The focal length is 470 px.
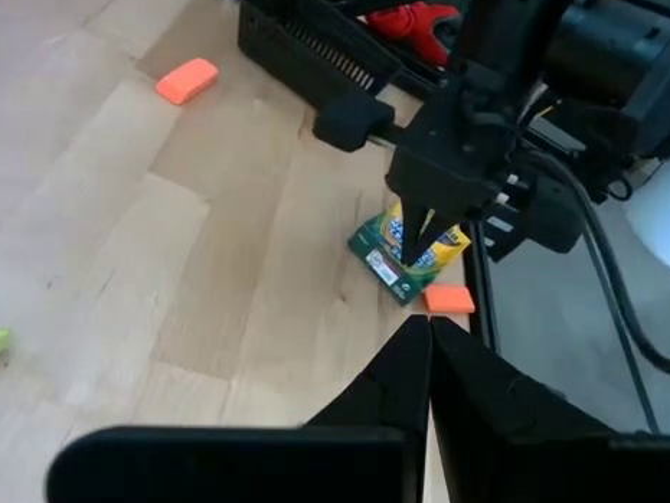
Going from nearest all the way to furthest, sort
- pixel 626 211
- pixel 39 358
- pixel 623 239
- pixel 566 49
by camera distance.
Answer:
pixel 566 49 → pixel 39 358 → pixel 623 239 → pixel 626 211

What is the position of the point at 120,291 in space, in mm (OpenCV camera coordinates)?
(-122, 23, 280)

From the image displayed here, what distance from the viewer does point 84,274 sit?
27.6cm

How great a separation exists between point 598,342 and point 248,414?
2169 millimetres

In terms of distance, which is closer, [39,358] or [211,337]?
[39,358]

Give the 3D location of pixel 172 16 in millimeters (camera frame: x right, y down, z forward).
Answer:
(-152, -222, 457)

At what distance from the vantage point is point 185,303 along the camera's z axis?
294 millimetres

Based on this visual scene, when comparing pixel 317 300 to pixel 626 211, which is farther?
pixel 626 211

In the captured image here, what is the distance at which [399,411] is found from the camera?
0.062m

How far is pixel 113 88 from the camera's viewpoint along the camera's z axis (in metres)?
0.369

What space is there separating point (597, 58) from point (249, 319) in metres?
0.245

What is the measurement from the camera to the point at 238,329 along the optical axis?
0.983ft

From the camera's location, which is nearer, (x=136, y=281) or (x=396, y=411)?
(x=396, y=411)

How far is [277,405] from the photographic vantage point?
0.924 ft

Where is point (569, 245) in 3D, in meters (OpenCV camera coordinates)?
(0.144, -0.004, 0.272)

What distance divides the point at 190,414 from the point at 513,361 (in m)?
1.626

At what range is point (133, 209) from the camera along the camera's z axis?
315 mm

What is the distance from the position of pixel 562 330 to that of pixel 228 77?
1.913 meters

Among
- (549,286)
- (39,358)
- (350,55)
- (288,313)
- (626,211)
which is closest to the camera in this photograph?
(39,358)

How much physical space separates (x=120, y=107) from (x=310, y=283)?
0.192m

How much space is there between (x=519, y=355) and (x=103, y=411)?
1.704 m

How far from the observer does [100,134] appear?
338 millimetres

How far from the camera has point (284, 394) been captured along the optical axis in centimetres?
28.8
